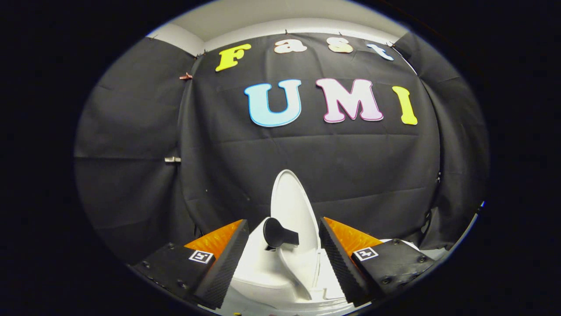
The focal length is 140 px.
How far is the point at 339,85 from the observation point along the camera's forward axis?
67.4cm

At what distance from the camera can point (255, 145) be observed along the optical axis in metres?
0.75

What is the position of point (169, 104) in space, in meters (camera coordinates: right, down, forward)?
(-0.767, -0.455, 0.648)

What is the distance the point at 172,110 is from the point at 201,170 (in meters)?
0.53

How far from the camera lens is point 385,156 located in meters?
0.66

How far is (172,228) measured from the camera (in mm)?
630

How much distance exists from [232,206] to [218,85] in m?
0.91

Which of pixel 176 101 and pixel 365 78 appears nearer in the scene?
pixel 365 78

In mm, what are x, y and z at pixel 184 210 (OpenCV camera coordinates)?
(-681, 368, 761)

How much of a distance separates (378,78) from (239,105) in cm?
91.8

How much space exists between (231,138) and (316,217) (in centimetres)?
68.8

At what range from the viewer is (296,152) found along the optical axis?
0.73m

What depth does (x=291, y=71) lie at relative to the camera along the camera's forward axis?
0.71 meters

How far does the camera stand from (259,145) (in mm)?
746

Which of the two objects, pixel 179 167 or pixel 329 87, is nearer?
pixel 329 87

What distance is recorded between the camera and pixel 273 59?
0.71 meters

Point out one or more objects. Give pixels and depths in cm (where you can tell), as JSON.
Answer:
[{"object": "toilet lid", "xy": [292, 206]}, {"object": "black cloth wall", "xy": [350, 166], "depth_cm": 69.3}, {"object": "dark round knob", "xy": [276, 232]}]
